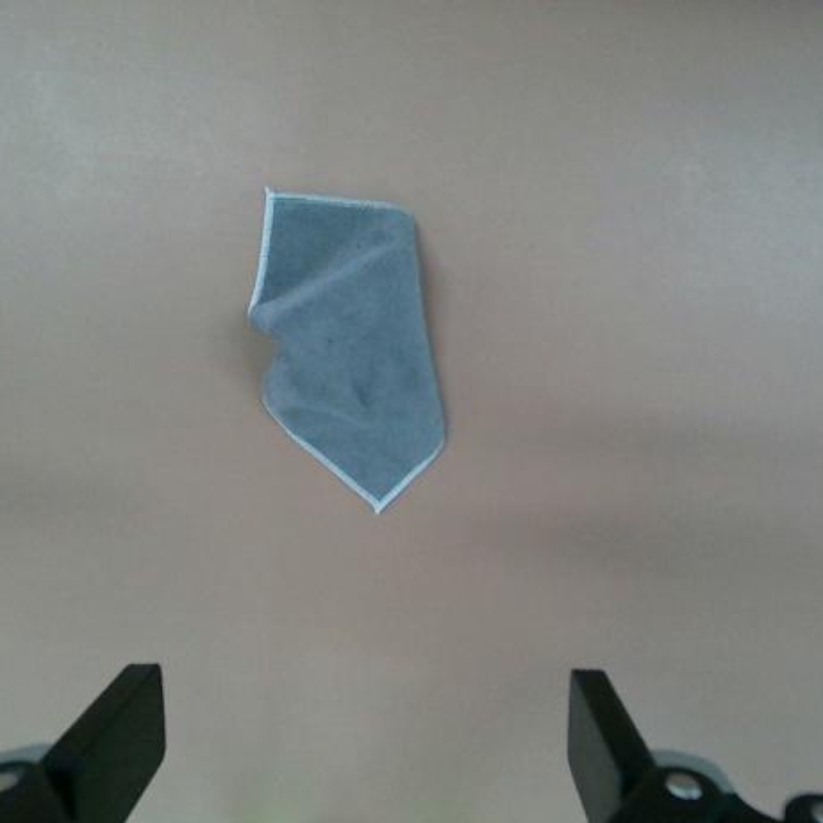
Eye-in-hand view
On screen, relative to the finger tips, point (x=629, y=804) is lower.
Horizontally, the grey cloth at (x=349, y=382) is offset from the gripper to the left.
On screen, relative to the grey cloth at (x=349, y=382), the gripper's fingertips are lower.
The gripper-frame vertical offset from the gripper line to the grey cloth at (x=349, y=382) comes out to 53 mm up.
